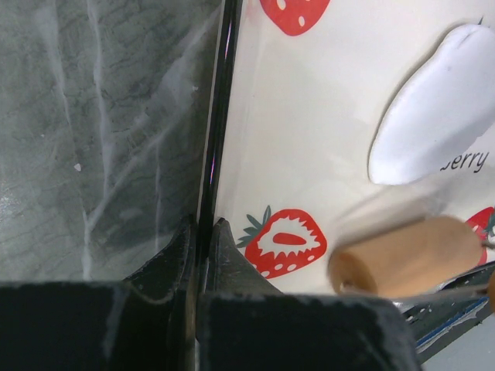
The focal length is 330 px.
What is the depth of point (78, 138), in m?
0.117
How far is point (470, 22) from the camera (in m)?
0.172
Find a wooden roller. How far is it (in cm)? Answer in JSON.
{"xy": [393, 266], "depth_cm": 18.8}
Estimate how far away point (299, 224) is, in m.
0.184
